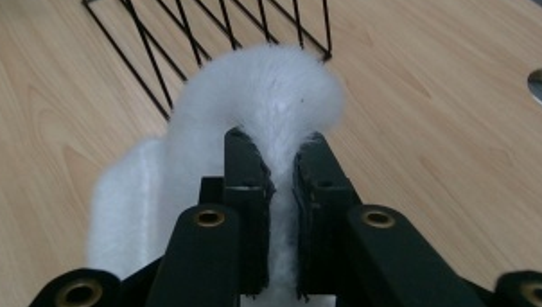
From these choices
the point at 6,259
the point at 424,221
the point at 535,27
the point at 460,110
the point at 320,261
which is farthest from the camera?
the point at 535,27

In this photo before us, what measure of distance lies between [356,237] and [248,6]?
1.141 ft

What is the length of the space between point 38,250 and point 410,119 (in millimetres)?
304

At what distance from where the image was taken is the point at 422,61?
367 mm

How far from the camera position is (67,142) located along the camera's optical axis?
0.30 m

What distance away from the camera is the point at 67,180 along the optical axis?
284 mm

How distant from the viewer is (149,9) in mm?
363

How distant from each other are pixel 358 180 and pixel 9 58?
0.32 metres

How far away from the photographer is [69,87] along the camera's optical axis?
0.32 meters

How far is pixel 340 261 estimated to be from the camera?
0.08 m

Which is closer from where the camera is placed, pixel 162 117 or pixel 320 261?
pixel 320 261

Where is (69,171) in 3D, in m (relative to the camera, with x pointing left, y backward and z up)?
(0.154, -0.286, -0.014)

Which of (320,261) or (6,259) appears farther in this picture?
(6,259)

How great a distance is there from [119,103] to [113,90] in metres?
0.01

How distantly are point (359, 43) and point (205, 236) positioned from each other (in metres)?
0.34

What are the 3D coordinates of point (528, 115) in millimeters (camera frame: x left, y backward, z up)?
(-220, -352, 33)

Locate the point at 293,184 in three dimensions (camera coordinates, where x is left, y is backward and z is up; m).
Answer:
(-0.005, -0.095, -0.007)

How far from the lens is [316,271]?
3.24 inches

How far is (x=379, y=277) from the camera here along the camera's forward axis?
2.37 inches

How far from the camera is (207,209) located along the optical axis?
0.07 m

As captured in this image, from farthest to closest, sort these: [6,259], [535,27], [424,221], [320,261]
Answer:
[535,27] → [424,221] → [6,259] → [320,261]

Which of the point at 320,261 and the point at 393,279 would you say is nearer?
the point at 393,279

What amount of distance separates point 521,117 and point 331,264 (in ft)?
1.11
